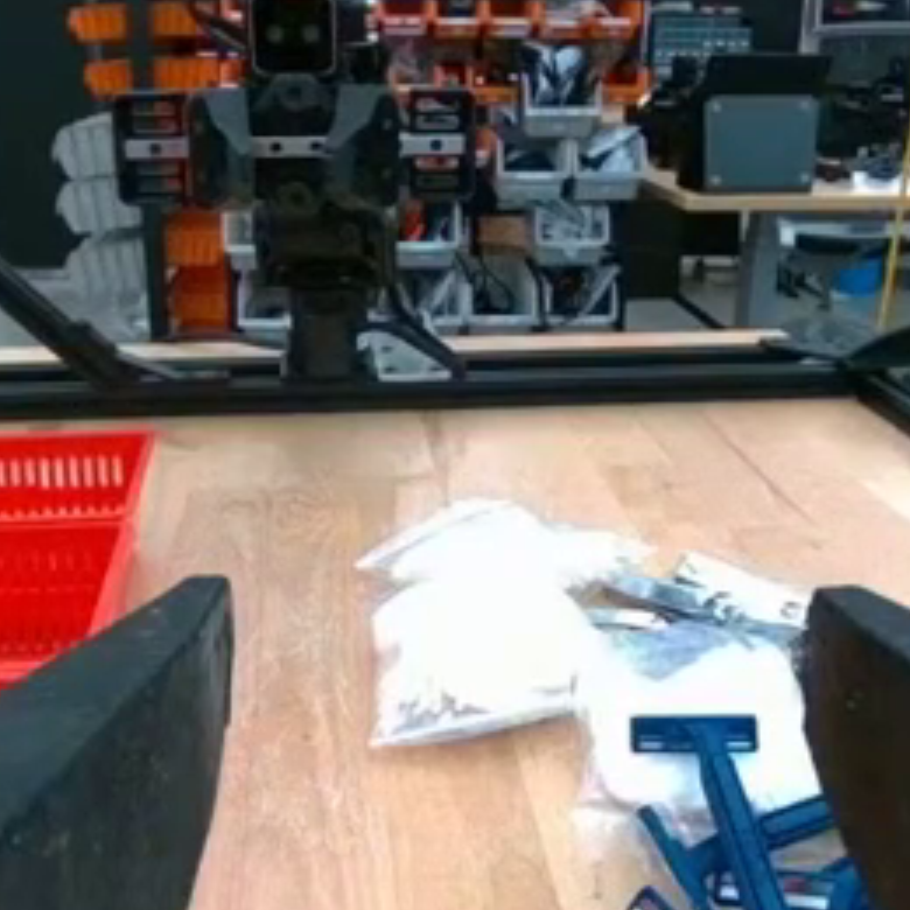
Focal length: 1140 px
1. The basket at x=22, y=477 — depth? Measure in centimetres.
approximately 54.8 centimetres
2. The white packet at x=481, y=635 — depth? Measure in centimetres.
approximately 43.2 centimetres
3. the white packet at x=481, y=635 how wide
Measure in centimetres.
approximately 7.7 centimetres
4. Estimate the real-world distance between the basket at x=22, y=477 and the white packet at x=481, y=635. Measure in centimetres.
approximately 24.9 centimetres
